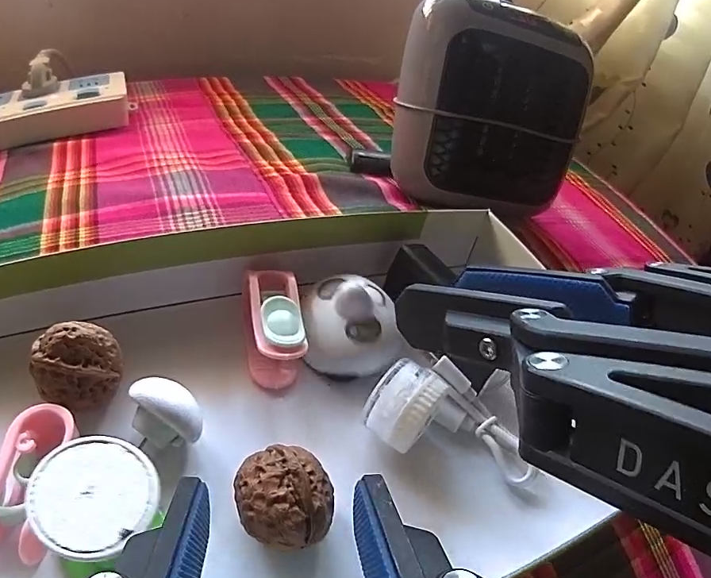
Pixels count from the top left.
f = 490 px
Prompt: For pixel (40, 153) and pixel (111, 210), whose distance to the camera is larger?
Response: That's pixel (40, 153).

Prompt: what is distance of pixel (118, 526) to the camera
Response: About 8.9 centimetres.

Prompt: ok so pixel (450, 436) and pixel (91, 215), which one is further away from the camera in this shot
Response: The more distant is pixel (91, 215).

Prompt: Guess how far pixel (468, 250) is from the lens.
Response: The depth is 24.3 centimetres.

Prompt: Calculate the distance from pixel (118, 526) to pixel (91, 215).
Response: About 18.7 centimetres, straight-line.

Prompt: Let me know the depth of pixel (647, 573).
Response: It's roughly 14.1 centimetres from the lens.

